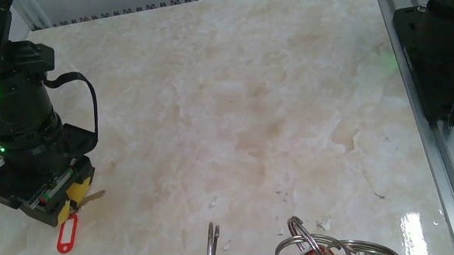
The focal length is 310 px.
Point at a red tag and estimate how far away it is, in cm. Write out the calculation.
Pixel: (69, 226)
Opposite edges: (63, 253), (71, 215)
Span in the image = sqrt((71 - 63)**2 + (253 - 215)**2) = 39 px
Physical span ~ 4.7 cm
Distance = focal length * physical span / span in the image = 310 * 4.7 / 39 = 37.4 cm
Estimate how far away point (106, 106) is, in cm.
48.3
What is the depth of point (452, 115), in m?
0.317
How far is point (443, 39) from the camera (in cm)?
33.3
